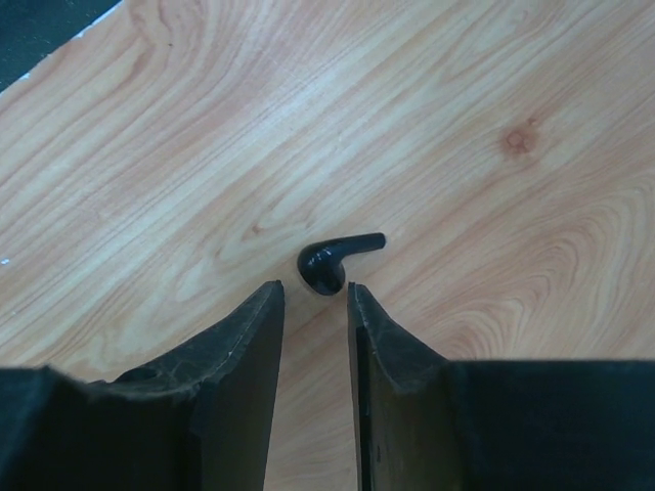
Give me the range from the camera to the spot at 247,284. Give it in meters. about 0.151 m
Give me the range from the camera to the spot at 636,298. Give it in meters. about 0.177 m
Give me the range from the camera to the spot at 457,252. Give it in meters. about 0.162 m
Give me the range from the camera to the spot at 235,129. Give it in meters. about 0.144 m
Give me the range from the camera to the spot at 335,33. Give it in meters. about 0.145 m
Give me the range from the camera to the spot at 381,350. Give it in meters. about 0.088 m
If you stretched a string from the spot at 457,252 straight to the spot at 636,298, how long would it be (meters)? about 0.082 m
